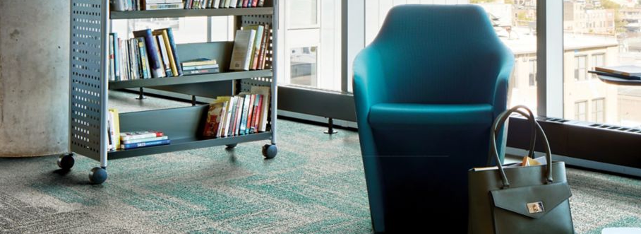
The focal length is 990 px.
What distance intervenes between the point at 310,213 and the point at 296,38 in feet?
10.5

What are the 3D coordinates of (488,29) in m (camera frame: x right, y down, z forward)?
(0.68, -0.35, 3.95)

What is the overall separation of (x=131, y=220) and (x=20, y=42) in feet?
5.40

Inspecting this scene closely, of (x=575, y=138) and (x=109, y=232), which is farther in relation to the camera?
(x=575, y=138)

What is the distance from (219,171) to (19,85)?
116cm

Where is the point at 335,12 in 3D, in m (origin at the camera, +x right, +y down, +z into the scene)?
(0.10, -0.70, 6.64)

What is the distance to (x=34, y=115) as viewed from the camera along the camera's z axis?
5.16m

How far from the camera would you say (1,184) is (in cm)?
452

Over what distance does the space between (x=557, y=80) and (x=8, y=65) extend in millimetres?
2803

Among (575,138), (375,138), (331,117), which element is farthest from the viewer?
(331,117)

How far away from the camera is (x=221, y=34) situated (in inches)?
304

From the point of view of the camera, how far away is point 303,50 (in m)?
6.89

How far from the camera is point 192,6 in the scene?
489cm

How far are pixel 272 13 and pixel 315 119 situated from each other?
136 centimetres

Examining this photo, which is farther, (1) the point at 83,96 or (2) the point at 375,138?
(1) the point at 83,96

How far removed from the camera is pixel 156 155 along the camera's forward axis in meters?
5.28

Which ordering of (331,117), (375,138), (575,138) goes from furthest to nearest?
(331,117) → (575,138) → (375,138)

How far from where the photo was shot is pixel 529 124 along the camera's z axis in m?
5.12

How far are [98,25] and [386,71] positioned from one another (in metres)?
1.48

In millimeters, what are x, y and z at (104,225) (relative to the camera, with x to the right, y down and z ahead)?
(-805, 403, 3749)

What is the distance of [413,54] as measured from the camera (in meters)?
3.97

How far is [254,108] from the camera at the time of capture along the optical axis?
17.1 ft

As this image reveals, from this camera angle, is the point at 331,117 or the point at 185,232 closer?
the point at 185,232
